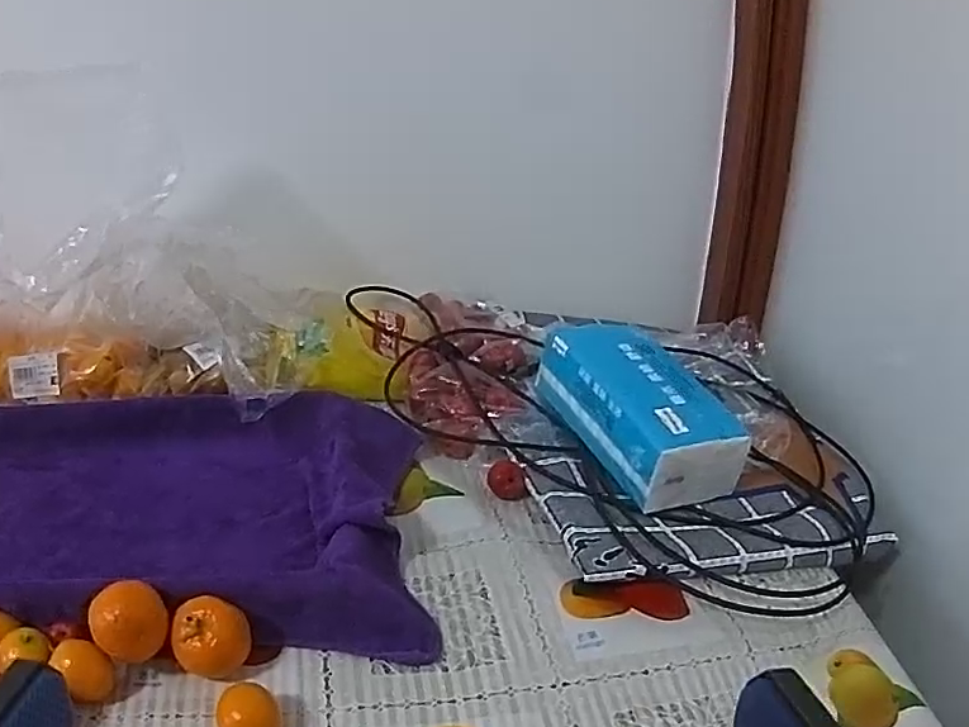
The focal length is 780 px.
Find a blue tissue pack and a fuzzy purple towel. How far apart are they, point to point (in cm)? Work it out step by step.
Blue tissue pack: pixel (666, 440), depth ≈ 48.1 cm
Fuzzy purple towel: pixel (19, 508), depth ≈ 50.6 cm
Gap in the image plane ≈ 44.4 cm
Depth gap = 50.6 - 48.1 = 2.5 cm
Total distance = √(gap in the image plane² + depth gap²) = √(44.4² + 2.5²) = 44.5 cm
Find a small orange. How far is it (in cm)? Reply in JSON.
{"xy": [124, 617], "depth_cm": 37.4}
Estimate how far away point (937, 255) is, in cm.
45.8
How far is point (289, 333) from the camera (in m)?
0.632
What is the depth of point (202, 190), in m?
0.665
